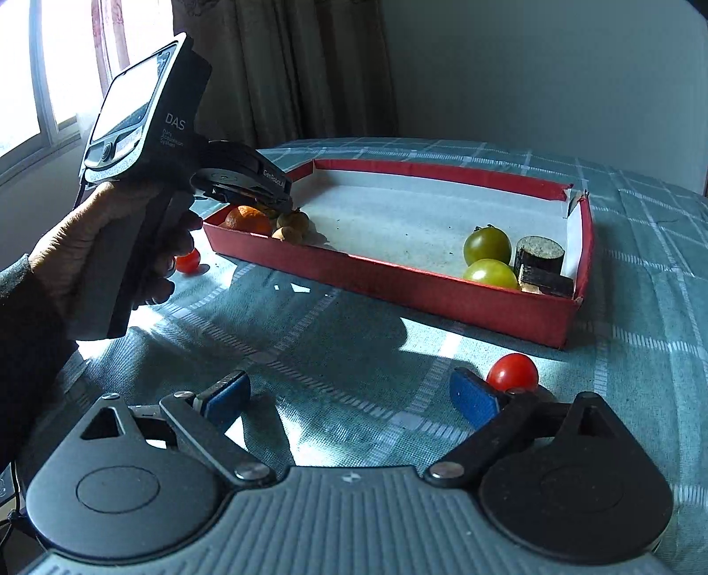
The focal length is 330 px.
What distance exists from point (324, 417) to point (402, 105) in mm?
1371

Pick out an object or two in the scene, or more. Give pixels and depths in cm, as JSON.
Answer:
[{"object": "checked tablecloth", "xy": [332, 345], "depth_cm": 18.9}, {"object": "red tomato", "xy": [513, 373], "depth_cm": 13.1}, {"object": "red tray", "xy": [398, 283], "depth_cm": 19.3}]

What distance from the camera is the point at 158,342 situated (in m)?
0.20

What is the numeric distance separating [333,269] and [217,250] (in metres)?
0.14

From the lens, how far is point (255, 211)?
271mm

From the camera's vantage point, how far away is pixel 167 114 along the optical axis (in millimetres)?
134

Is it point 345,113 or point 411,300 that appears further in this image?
point 345,113

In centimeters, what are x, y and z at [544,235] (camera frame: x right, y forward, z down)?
(17.1, 25.2, -5.2)

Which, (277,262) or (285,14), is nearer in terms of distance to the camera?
(277,262)

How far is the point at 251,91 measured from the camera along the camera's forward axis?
0.84m

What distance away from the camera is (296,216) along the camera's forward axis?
0.28 meters

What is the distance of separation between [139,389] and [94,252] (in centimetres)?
8.7

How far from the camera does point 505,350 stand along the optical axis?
16.6cm

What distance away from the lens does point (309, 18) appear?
80.2cm

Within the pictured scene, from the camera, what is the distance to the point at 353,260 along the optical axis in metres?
0.20

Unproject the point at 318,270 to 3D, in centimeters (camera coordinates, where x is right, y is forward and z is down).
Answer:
(-2.2, 23.0, -1.6)

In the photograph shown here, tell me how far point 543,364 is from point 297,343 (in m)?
0.14

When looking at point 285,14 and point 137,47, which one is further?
point 285,14
